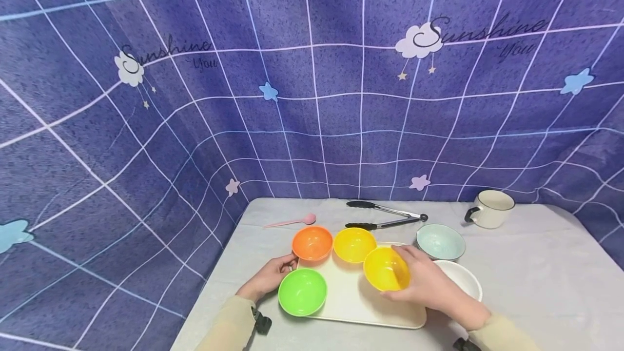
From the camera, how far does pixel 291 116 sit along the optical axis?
0.569 metres

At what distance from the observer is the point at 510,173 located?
60.7cm

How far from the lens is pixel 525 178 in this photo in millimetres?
608

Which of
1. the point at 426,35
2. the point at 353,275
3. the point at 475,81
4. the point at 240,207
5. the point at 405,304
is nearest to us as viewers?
the point at 426,35

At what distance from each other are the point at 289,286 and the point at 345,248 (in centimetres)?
17.5

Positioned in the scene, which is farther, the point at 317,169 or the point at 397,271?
the point at 317,169

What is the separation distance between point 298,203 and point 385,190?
304mm

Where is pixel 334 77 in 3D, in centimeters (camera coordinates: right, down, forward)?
(3.5, -23.5, 50.1)

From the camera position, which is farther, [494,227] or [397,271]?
[494,227]

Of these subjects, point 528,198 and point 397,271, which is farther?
point 528,198

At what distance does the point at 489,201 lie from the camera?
63.0cm

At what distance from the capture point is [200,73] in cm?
53.4

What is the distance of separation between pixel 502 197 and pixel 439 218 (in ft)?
0.557

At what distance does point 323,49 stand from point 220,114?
327mm

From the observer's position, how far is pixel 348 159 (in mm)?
656

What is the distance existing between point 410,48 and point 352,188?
473mm

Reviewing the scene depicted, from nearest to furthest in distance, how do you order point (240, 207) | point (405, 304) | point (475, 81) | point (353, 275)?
point (475, 81) → point (405, 304) → point (353, 275) → point (240, 207)

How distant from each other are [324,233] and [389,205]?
25.3cm

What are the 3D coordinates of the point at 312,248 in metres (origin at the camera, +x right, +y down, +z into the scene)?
(-0.017, 0.224, 0.645)

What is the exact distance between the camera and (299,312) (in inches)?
22.55

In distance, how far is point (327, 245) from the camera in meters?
0.649

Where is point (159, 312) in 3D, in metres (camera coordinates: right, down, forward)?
(-0.349, 0.335, 0.511)

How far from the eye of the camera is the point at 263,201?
851mm
